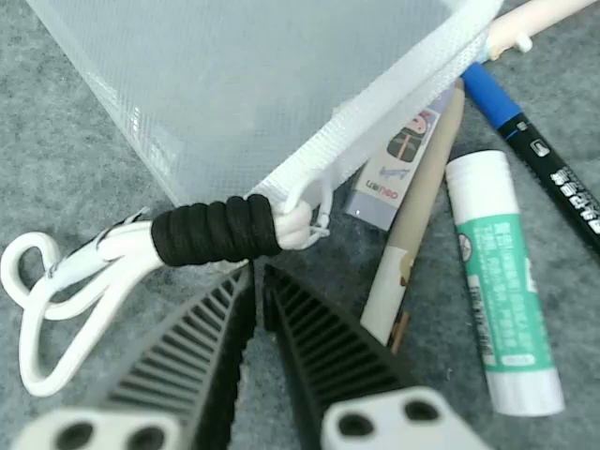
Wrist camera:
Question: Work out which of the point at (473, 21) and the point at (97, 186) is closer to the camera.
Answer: the point at (473, 21)

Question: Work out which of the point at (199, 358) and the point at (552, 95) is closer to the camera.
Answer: the point at (199, 358)

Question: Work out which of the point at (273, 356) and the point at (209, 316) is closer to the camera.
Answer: the point at (209, 316)

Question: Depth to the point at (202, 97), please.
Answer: about 17.7 cm

